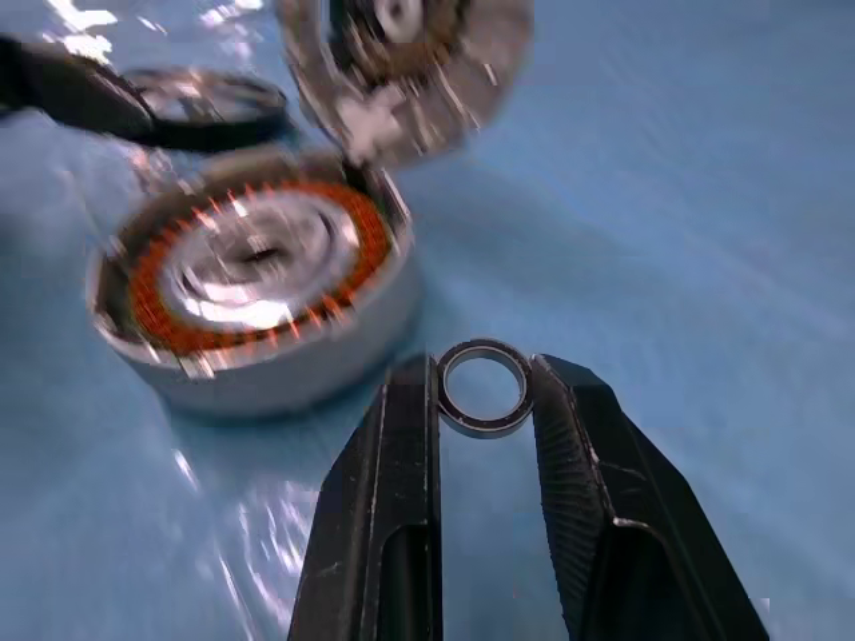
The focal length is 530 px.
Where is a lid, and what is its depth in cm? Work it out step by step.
Position in the image: (398, 76)
Opposite edges: (297, 83), (512, 83)
Span in pixels = 512 − 297 = 215 px
Physical span ≈ 6.7 cm
Distance from the camera = focal length × physical span ÷ span in pixels = 530 × 6.7 ÷ 215 = 16.5 cm
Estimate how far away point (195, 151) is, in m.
0.254
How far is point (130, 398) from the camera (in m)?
0.171
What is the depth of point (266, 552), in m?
0.133
